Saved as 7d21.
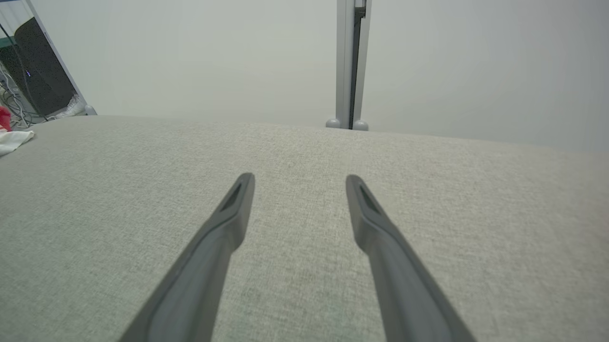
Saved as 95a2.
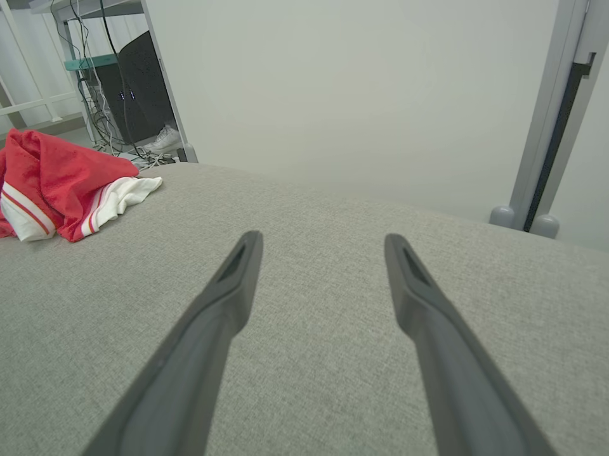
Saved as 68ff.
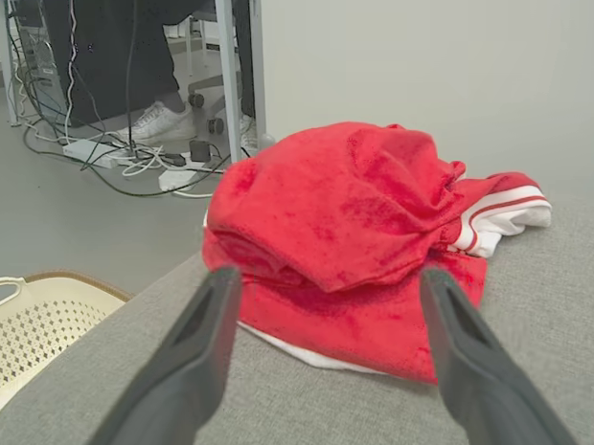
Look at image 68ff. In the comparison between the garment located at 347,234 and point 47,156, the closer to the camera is the garment located at 347,234.
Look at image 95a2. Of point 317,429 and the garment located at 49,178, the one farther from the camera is the garment located at 49,178.
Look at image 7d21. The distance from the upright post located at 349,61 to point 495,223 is 45.4 centimetres.
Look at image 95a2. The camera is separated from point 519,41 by 41.9 centimetres.
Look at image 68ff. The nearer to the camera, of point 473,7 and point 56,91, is point 473,7.
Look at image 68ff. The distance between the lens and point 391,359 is 23.1 centimetres.
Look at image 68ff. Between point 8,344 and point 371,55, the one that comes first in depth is point 8,344.
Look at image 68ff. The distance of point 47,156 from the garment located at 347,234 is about 168.8 centimetres.
